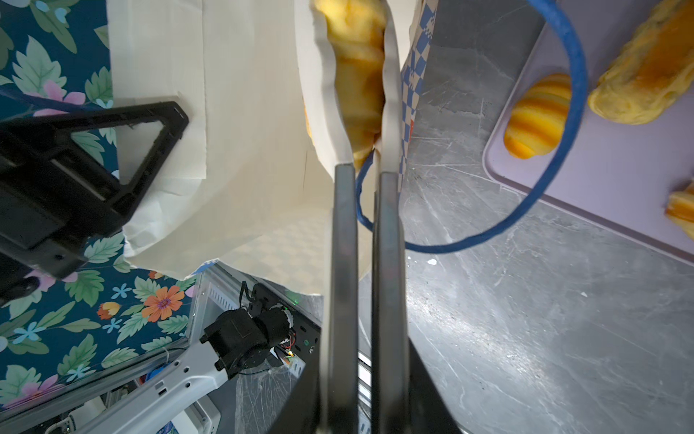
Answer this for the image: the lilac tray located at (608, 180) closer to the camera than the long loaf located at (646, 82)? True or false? False
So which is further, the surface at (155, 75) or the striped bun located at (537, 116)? striped bun located at (537, 116)
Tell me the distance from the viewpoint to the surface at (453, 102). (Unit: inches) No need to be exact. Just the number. 14
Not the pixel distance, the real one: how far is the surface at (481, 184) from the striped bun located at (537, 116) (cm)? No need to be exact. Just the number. 10
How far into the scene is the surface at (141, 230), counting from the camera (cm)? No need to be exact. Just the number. 17
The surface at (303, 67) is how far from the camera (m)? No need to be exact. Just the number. 0.09
